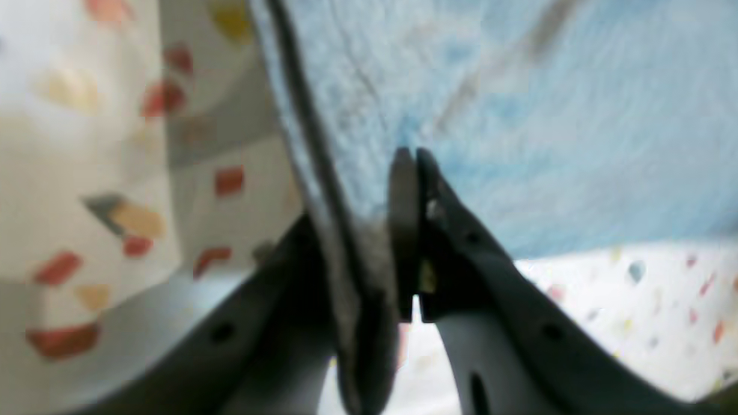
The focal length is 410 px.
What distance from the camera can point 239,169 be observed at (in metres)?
0.128

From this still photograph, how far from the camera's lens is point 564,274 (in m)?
0.180

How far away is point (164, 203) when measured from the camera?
12.1 centimetres

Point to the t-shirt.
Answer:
(541, 90)

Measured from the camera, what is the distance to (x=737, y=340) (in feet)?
0.860

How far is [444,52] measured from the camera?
139 mm

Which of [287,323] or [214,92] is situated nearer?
[287,323]

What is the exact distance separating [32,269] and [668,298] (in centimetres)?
28.9

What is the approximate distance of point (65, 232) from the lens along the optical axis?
4.37 inches

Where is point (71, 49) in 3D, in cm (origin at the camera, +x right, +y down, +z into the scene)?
(-7.6, -4.1, 10.7)

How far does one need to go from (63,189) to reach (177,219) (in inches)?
1.11

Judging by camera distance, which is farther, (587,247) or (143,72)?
(587,247)

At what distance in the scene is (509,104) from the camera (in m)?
0.153

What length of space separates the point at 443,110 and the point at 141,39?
0.305 ft

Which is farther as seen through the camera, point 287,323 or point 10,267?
point 10,267

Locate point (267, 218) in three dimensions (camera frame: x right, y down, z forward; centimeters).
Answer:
(-3.3, 0.4, 13.4)

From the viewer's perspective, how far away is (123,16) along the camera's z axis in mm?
111
